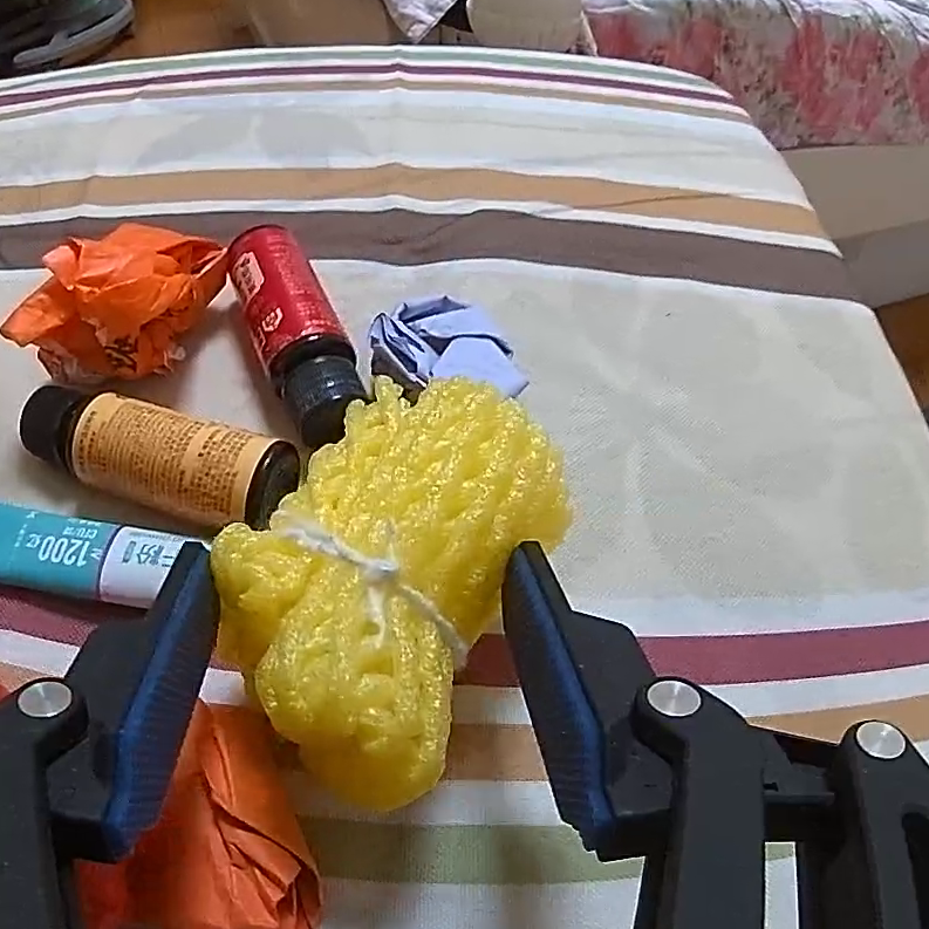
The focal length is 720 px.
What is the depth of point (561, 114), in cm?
30.6
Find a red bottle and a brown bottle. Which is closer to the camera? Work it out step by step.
Red bottle: at (286, 307), depth ≈ 18.7 cm
Brown bottle: at (157, 448), depth ≈ 15.6 cm
Comparison: 15.6 < 18.7
Closer: brown bottle
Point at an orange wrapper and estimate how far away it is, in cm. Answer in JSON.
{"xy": [116, 301], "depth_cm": 17.2}
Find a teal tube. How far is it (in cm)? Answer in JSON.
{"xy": [57, 553], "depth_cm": 15.2}
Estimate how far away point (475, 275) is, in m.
0.225
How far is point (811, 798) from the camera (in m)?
0.060
